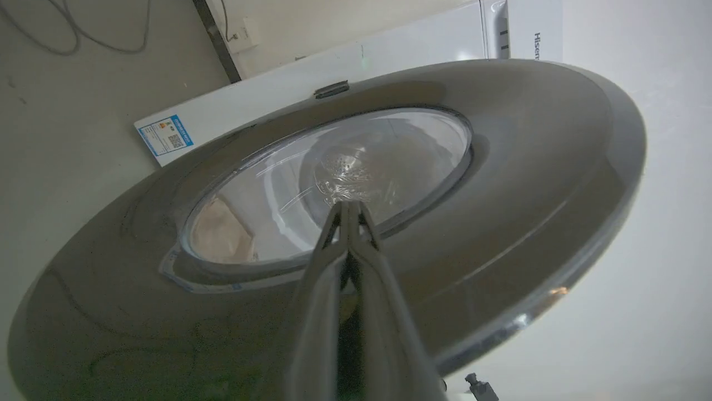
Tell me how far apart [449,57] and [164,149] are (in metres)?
0.628

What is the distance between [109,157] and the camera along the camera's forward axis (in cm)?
51.3

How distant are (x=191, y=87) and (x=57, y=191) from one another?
1.417 feet

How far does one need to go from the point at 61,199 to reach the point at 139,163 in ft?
0.536

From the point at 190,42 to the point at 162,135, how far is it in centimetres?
34.6

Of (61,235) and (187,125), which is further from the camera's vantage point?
(187,125)

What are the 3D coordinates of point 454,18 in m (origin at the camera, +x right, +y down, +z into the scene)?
(0.161, -0.283, 0.432)

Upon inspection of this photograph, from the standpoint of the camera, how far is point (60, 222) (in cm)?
42.1

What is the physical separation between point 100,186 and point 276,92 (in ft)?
1.218

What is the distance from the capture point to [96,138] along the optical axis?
49.4 centimetres

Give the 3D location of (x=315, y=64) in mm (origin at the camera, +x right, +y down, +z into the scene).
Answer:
(-68, -225, 474)

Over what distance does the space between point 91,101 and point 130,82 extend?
10.4 cm

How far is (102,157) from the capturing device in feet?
1.642

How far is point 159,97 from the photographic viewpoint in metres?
0.640

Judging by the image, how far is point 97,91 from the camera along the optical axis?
0.508m

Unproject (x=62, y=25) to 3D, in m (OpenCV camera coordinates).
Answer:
(-0.537, -0.308, 0.459)

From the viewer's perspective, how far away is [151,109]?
61.5 cm

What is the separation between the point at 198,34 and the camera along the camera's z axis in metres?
0.796

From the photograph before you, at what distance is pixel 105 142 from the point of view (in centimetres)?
50.9
